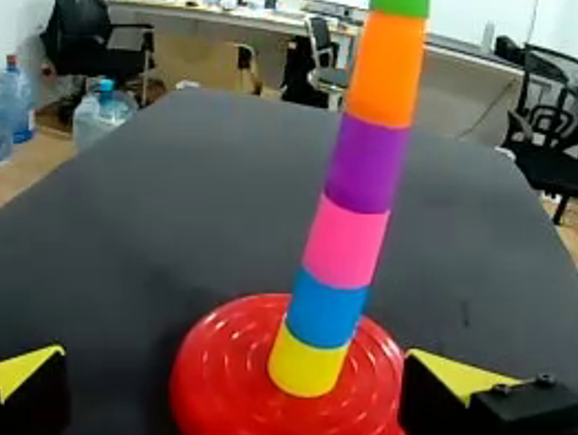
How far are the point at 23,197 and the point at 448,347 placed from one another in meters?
0.477

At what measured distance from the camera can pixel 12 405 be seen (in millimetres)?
70

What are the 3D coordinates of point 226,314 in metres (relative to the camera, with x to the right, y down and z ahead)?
(-0.048, 0.076, 0.353)

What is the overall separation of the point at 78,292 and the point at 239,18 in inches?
93.08

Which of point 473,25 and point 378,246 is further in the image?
point 473,25

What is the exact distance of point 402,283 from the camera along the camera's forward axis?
46.2 cm

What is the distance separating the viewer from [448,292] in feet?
1.510

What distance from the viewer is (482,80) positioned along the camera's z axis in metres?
2.579

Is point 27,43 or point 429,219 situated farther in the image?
point 27,43

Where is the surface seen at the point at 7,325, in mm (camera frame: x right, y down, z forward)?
(-222, 90, 316)

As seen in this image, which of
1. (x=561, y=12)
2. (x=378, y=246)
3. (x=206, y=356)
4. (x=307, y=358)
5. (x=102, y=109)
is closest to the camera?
(x=378, y=246)

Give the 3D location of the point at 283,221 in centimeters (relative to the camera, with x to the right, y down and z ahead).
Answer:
(-0.6, 0.5, 53.7)

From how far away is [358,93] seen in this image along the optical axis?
21.4cm

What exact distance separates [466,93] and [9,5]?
279.2cm

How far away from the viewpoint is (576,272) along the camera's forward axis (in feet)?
1.742

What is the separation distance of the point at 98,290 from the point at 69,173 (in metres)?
0.233

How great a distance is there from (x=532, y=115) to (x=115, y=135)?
217.8 cm

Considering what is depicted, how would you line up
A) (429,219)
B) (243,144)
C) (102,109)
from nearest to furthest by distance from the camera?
(429,219) < (243,144) < (102,109)

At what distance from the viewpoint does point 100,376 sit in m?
0.303

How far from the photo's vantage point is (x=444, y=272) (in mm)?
491

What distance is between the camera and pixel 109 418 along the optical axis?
0.275 metres

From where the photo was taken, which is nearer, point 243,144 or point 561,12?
point 243,144

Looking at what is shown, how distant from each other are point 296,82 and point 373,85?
2.408 m
